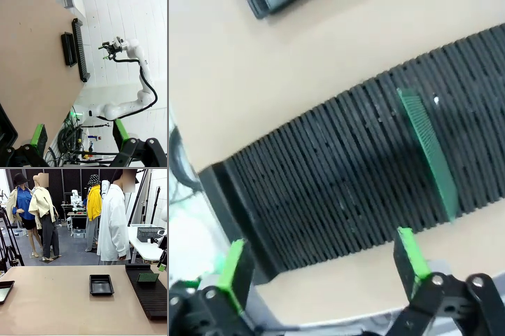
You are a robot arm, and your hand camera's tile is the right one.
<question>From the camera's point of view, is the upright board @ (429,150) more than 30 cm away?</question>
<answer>Nope.</answer>
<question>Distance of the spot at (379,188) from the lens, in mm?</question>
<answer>Approx. 278 mm.</answer>
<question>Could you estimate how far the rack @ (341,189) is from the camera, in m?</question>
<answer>Approx. 0.290 m.</answer>
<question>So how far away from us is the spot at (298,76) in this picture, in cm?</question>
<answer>Approx. 29.8 cm.</answer>
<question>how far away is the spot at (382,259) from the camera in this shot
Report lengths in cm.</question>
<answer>Approx. 30.9 cm.</answer>
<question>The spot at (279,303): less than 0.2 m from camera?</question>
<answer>Nope.</answer>
